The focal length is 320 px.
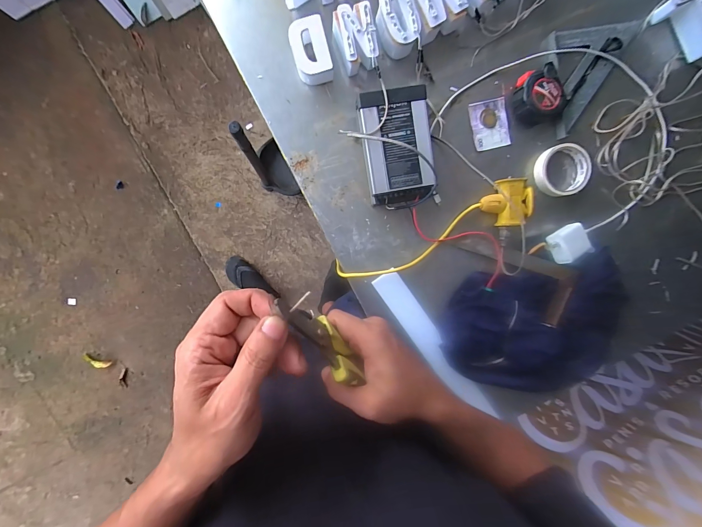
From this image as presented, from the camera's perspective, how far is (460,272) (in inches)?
23.62

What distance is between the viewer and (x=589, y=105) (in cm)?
59.8

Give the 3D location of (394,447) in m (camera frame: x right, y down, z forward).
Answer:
(0.040, 0.166, 0.288)

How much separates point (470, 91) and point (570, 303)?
43.3 cm

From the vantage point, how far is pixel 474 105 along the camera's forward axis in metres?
0.583

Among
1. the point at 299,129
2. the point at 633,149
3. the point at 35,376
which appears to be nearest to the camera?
the point at 299,129

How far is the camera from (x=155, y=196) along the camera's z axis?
1291 millimetres

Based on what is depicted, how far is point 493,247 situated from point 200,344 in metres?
0.536

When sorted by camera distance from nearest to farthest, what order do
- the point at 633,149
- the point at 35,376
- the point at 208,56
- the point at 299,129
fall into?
the point at 299,129
the point at 633,149
the point at 208,56
the point at 35,376

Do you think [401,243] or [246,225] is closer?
[401,243]

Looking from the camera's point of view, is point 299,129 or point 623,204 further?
point 623,204

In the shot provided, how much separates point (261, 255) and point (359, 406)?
1164mm

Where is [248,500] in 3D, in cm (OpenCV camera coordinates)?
(-8.5, 19.5, 26.3)

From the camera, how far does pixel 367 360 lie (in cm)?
27.5

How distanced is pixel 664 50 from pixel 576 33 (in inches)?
8.15

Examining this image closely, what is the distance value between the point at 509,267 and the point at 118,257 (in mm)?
1448

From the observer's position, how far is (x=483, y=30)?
0.569 m

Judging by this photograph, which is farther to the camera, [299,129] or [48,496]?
[48,496]

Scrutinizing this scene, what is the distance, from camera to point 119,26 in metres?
1.229

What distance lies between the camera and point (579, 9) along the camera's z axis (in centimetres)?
57.4

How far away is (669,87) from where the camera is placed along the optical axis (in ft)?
2.005

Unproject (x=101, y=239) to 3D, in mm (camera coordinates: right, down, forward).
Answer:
(-1032, -99, 1321)

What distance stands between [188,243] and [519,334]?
1250 millimetres
